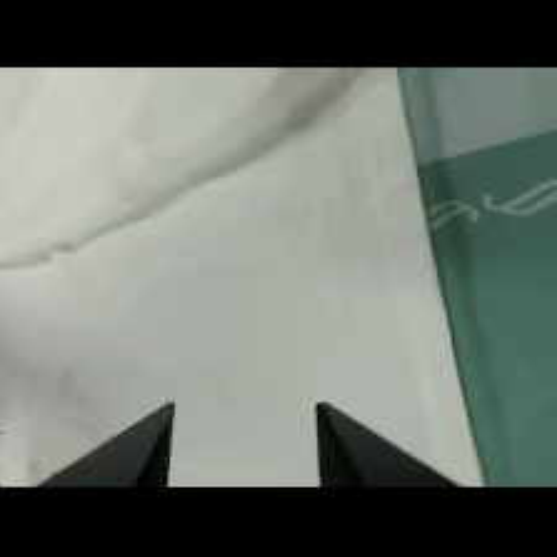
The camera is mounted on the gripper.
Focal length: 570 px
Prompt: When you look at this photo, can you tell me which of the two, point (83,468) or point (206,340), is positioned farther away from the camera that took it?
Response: point (206,340)

